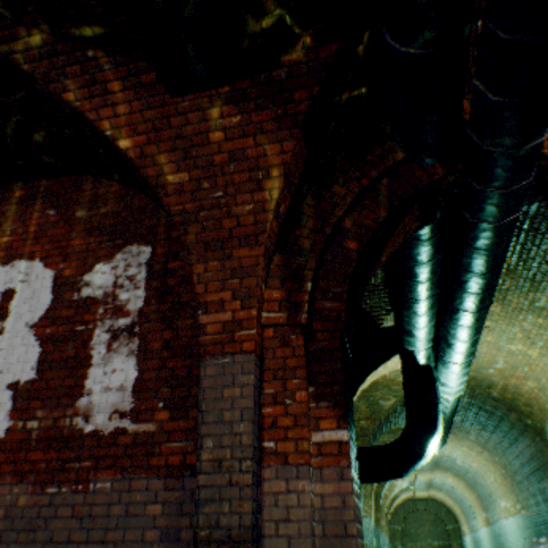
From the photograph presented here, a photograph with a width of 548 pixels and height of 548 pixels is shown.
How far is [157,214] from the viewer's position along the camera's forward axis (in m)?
5.26

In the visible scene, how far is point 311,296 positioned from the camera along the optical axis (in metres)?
4.33

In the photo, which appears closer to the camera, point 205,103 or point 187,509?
point 187,509

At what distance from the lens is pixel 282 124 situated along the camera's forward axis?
4.34 meters

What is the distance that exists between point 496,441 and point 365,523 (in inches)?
210

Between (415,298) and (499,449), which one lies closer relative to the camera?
(415,298)

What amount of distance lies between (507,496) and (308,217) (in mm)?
16361

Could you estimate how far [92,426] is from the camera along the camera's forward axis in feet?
13.9

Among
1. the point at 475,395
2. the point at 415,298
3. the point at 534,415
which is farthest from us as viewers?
the point at 475,395

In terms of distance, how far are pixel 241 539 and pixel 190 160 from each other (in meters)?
3.08

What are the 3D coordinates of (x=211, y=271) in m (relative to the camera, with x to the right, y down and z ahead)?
(-0.55, -0.01, 4.39)

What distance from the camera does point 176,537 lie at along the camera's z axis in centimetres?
363

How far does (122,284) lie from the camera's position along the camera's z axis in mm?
4917

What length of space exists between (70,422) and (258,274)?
209cm

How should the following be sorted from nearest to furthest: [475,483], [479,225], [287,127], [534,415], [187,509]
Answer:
[187,509] → [287,127] → [479,225] → [534,415] → [475,483]

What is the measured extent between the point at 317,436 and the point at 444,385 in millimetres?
6439

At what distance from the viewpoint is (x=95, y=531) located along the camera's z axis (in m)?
3.78

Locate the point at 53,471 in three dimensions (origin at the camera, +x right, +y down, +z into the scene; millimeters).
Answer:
(-1862, 1662, 4112)

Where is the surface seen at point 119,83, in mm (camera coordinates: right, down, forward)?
(-1323, -1618, 4416)

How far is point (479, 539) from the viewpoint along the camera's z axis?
24.6m

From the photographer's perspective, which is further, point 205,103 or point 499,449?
point 499,449

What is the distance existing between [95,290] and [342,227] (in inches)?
97.3

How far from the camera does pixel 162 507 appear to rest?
376 centimetres
